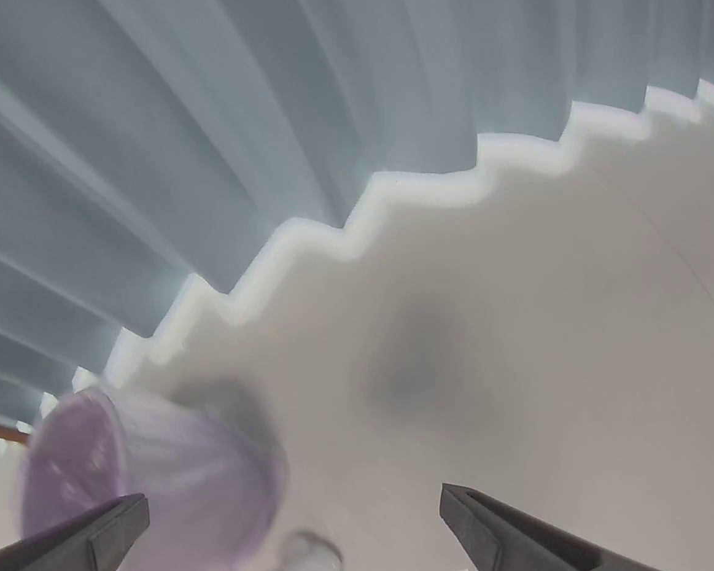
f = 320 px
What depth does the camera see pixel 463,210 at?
roughly 20.4in
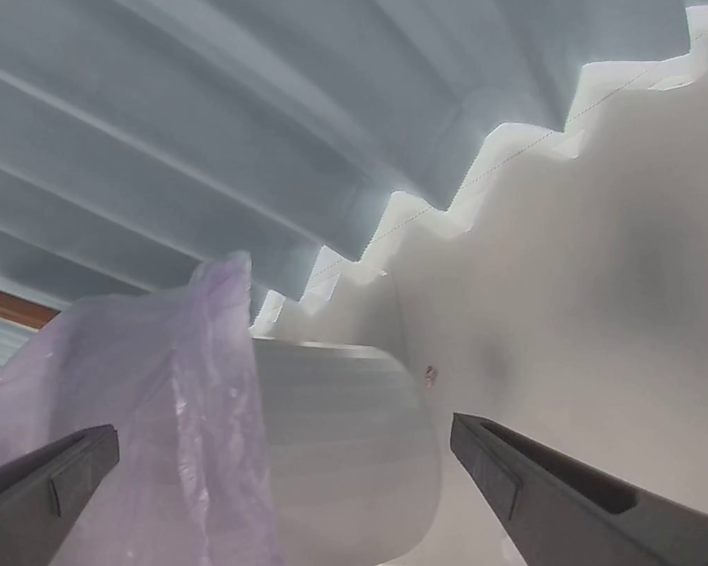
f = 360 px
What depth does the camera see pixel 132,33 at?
roughly 13.6in
